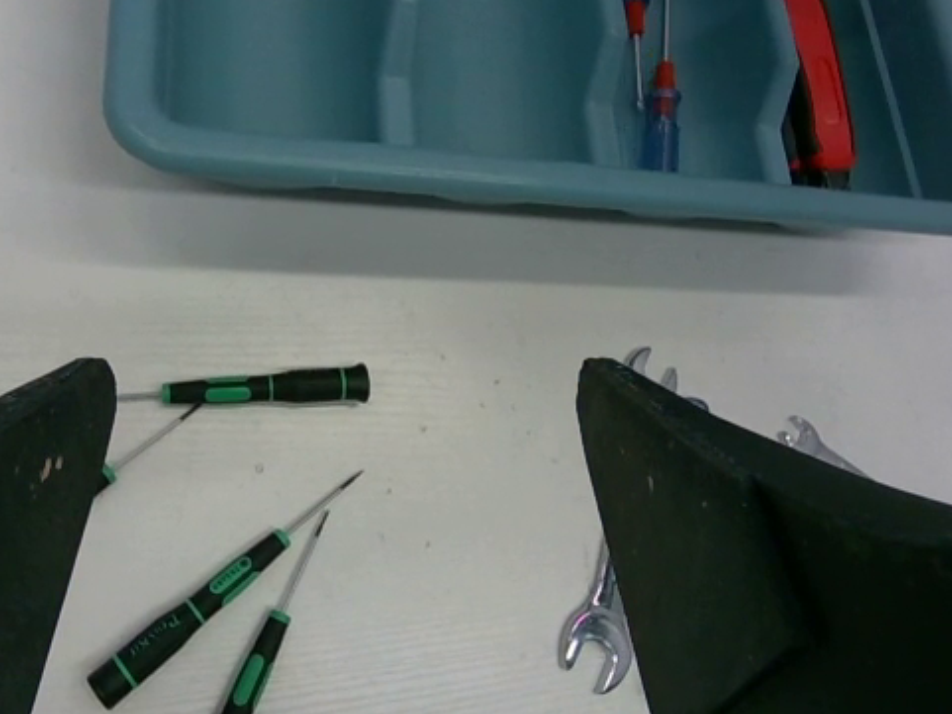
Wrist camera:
* **the black-and-green precision screwdrivers at (266, 386) horizontal offset from tool tip:** Left by 0.044 m
* **remaining stroke from fingertips to the black-and-green precision screwdrivers at (266, 386):** 0.113 m
